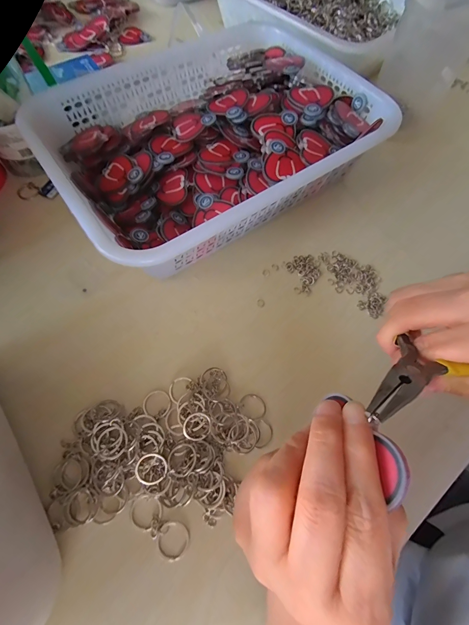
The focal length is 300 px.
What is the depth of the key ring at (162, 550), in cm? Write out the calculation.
Opposite edges: (172, 520), (172, 562)
True size ≈ 3.2 cm
Size in pixels = 562 - 520 = 42 px
Distance = focal length · true size / size in pixels = 300 · 3.2 / 42 = 22.9 cm
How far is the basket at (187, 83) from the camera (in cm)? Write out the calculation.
Opposite edges: (89, 241), (367, 80)
True size ≈ 38.3 cm
Size in pixels = √((367 - 89)² + (241 - 80)²) = 321 px
Distance = focal length · true size / size in pixels = 300 · 38.3 / 321 = 35.8 cm
